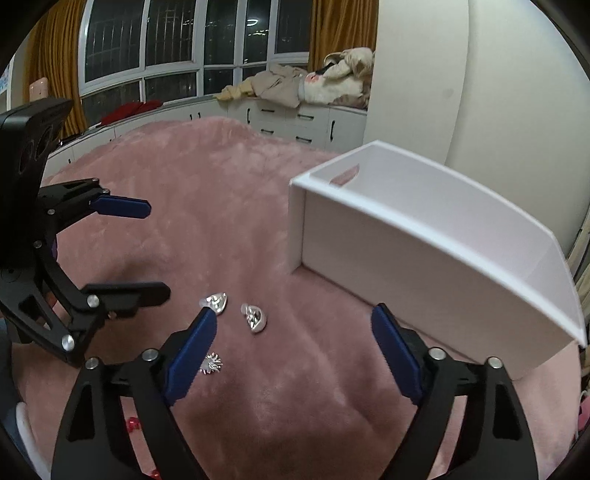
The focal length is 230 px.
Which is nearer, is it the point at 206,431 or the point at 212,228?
the point at 206,431

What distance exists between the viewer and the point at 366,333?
172 mm

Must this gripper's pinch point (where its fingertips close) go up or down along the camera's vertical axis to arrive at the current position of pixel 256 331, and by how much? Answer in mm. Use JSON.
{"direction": "down", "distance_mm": 32}

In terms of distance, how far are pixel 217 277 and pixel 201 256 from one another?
3.8 cm

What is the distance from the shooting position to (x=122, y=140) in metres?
0.682

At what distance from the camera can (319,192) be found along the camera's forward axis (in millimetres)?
149

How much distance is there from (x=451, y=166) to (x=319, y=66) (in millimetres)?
1423

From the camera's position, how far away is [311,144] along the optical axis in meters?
1.454

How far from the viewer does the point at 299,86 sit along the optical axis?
1.234 m

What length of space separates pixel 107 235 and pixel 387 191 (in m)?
0.405

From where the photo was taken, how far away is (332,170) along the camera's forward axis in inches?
7.73

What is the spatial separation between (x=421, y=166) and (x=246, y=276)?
240 millimetres

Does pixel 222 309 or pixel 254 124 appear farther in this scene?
pixel 254 124

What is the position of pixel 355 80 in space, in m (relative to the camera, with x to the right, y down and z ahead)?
(0.347, -0.948, 1.013)

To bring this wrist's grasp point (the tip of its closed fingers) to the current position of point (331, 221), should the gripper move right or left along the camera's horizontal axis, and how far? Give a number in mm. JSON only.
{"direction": "right", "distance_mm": 26}

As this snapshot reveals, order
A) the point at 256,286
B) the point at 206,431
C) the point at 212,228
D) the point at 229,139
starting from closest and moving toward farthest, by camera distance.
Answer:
the point at 206,431
the point at 256,286
the point at 212,228
the point at 229,139

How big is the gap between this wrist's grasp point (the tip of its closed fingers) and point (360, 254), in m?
0.068

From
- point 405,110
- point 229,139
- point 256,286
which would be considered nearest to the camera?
point 256,286

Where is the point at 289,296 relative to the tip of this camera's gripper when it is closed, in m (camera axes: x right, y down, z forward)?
(-0.006, 0.009, 0.074)

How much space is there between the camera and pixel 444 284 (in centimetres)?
12.7

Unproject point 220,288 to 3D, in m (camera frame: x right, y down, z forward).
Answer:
(-0.073, 0.041, 0.210)

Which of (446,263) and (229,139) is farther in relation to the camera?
(229,139)

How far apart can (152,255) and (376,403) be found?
273 mm

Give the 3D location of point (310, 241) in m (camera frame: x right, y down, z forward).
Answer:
(0.013, -0.004, 0.198)

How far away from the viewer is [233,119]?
2.064 ft

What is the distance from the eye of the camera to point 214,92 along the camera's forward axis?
2.121 metres

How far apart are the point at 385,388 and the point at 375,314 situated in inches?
3.38
